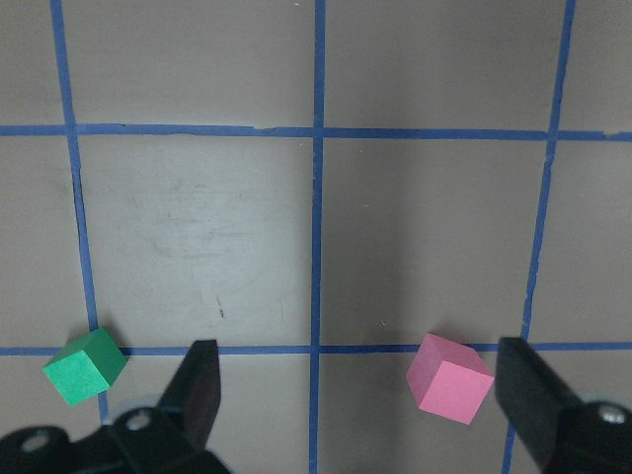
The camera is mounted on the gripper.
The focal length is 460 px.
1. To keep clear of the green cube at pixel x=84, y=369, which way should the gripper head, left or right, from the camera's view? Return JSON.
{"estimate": "right"}
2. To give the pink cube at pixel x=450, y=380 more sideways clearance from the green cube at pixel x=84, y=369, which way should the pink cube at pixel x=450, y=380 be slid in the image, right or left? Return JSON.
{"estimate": "right"}
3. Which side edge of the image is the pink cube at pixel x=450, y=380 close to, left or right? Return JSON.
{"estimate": "right"}
